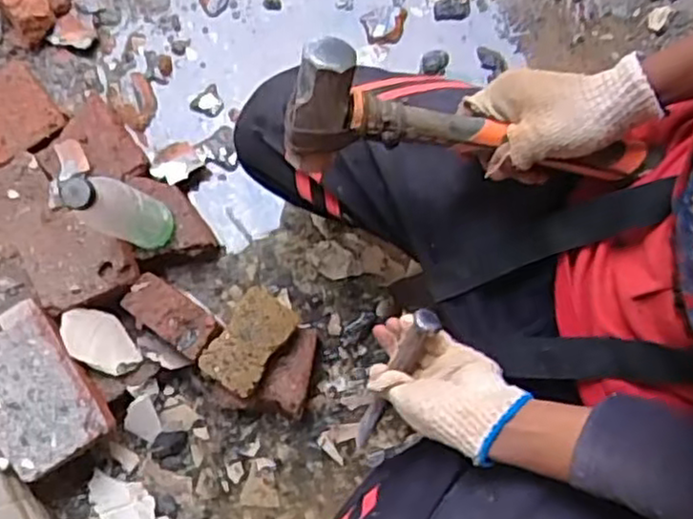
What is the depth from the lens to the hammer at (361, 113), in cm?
52.4
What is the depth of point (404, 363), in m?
0.62
